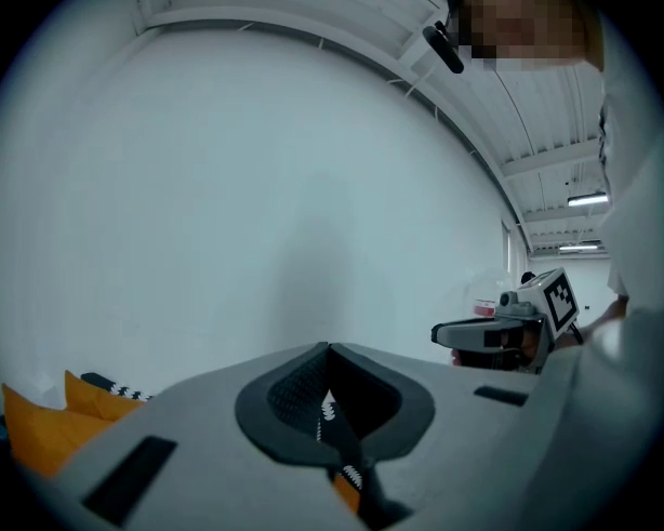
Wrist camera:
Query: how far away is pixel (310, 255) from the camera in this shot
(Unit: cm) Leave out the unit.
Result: 60.0
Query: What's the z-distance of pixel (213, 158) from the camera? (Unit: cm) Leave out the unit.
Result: 45.9
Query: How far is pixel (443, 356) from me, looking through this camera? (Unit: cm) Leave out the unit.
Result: 96.9
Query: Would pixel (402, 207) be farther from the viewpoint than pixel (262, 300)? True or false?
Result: True.
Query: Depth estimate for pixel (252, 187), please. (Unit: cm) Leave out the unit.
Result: 52.0
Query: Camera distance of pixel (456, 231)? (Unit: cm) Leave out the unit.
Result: 104.6
